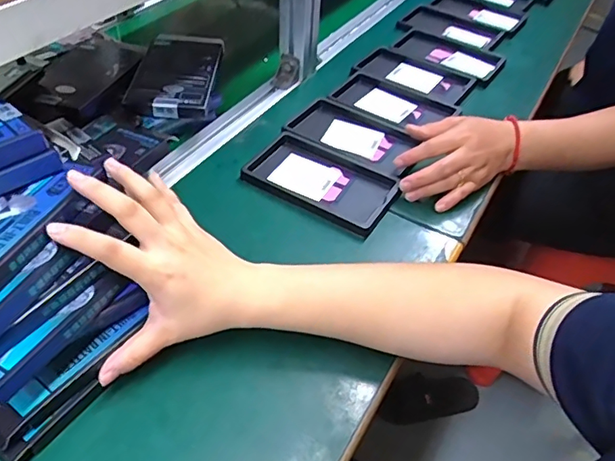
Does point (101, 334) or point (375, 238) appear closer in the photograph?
point (101, 334)

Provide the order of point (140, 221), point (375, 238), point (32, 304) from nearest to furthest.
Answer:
1. point (32, 304)
2. point (140, 221)
3. point (375, 238)

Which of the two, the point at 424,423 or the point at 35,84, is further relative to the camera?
the point at 424,423

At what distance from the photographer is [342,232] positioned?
1.751 feet

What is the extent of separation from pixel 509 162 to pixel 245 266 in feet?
1.142

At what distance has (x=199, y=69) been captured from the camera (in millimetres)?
648

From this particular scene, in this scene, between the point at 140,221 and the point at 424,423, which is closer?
the point at 140,221

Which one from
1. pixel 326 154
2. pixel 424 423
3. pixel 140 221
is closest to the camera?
pixel 140 221

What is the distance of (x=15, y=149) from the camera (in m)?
0.363

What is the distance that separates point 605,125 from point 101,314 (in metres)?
0.571

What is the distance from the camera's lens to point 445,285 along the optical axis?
40.4cm

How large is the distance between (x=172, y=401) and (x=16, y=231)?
163 millimetres

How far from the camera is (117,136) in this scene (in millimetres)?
537

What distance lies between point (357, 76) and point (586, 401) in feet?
1.771

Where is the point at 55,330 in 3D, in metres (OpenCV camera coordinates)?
(-0.173, 0.069, 0.349)

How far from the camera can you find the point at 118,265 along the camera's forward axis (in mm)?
364

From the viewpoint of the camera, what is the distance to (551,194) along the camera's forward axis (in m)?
0.810

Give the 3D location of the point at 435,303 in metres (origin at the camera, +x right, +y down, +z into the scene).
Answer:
(0.096, 0.055, 0.395)

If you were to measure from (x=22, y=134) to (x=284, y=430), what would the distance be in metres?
0.288

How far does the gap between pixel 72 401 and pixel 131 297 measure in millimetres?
85

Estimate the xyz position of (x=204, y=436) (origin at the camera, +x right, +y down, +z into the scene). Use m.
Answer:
(-0.074, 0.149, 0.372)

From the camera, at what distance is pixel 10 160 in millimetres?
364

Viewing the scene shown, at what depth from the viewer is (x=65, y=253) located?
1.175ft
